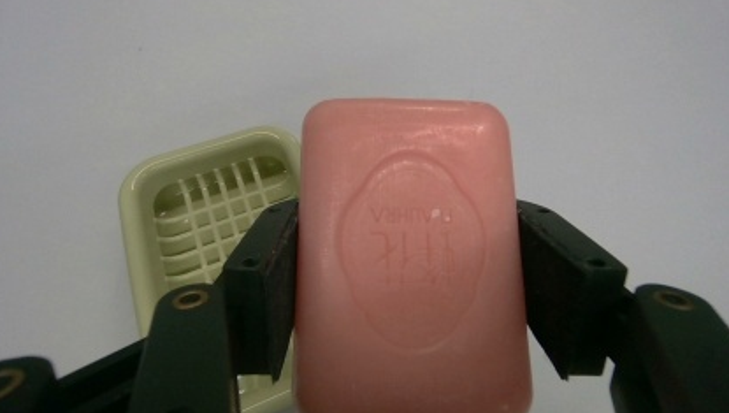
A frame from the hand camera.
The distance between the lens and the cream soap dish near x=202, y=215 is 18.1 centimetres.
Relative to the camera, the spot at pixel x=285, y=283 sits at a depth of 7.7 centimetres.
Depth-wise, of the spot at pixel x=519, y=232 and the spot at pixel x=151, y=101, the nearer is the spot at pixel x=519, y=232.
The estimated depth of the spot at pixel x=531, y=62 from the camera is 25.6 centimetres.
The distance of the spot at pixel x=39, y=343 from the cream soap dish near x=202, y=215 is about 8.9 centimetres.
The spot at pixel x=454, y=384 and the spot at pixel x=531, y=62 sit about 24.4 centimetres from each other.
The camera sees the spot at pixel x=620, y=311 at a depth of 6.8 centimetres.
